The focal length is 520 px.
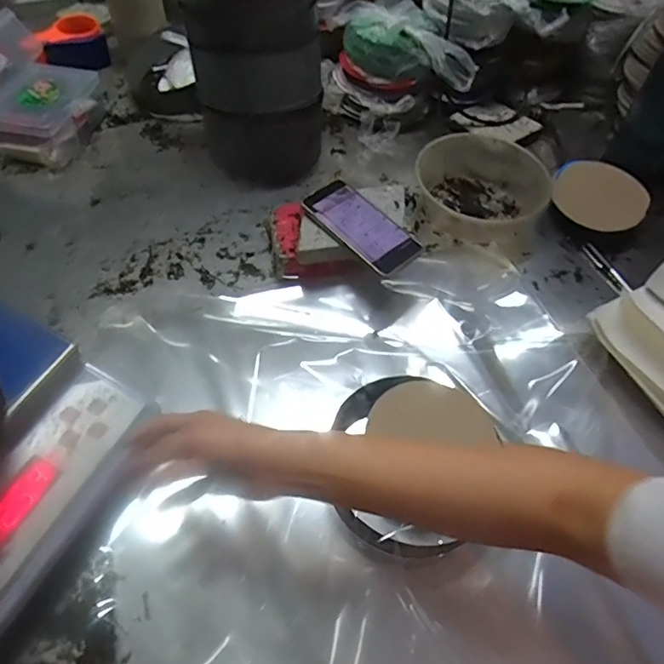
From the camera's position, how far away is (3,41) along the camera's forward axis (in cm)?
86.2

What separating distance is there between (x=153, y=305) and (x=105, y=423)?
21.9cm

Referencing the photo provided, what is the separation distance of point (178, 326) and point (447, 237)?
41.4 cm

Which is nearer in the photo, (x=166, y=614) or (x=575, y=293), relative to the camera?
(x=166, y=614)

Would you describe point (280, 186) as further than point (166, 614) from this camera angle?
Yes

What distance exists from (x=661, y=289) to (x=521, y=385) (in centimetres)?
26.1

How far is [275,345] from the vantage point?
639 mm

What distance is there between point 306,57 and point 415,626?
2.412 ft

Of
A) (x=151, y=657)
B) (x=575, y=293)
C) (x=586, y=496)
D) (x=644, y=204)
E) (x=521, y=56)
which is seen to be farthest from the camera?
(x=521, y=56)

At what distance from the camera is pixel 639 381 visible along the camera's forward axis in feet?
2.09

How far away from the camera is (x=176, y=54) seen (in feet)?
3.34

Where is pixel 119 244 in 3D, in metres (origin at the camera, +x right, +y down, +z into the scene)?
(-0.307, -0.126, 0.755)

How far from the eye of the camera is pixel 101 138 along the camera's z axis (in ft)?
2.94

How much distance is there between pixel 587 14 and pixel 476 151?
0.36 meters

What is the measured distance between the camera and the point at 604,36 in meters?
0.96

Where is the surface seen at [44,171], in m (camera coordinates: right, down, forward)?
(-0.466, -0.260, 0.845)

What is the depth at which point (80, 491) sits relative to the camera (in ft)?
1.60

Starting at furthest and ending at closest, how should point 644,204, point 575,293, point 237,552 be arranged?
point 644,204 → point 575,293 → point 237,552

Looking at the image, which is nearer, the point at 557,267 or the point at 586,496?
the point at 586,496

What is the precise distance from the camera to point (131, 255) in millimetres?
745

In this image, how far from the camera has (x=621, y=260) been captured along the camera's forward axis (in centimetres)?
79.2

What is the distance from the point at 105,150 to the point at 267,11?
372 millimetres

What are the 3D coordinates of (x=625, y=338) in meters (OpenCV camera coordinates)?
(0.362, 0.008, 0.643)
